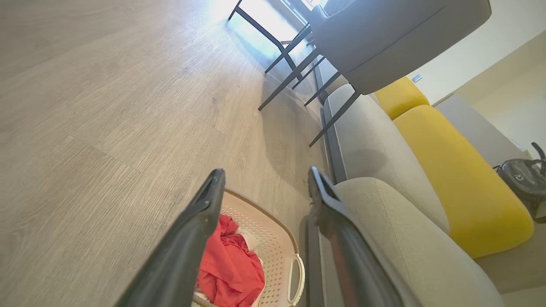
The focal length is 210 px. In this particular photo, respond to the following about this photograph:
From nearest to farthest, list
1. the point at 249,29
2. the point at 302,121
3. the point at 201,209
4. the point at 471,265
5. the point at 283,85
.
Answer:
the point at 201,209
the point at 471,265
the point at 283,85
the point at 302,121
the point at 249,29

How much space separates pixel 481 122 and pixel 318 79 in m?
1.52

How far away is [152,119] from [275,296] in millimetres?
606

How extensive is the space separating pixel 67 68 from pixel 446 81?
3.04m

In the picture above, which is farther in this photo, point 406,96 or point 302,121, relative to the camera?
point 406,96

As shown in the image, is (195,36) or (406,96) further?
(406,96)

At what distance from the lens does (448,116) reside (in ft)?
6.67

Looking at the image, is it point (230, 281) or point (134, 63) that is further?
point (134, 63)

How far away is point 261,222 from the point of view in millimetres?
551

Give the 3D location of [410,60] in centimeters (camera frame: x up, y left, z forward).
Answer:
(35.9, -58.7, 86.2)

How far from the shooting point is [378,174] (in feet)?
3.19

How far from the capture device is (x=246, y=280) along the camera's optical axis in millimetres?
479

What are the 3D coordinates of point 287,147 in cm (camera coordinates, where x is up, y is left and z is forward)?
(-1.0, -8.1, 108.4)

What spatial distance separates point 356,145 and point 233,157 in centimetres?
75.9

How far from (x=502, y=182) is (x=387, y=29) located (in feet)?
3.98

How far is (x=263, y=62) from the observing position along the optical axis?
1.55m

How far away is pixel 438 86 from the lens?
226.6 centimetres

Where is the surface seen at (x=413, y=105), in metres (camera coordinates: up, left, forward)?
(0.393, -1.378, 1.984)

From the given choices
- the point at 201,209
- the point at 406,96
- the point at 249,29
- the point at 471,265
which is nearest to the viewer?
the point at 201,209

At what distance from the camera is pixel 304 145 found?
1.23m

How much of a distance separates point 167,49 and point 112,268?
84.3 cm

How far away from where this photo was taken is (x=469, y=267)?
0.64 m

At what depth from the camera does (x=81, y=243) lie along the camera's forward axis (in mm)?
382
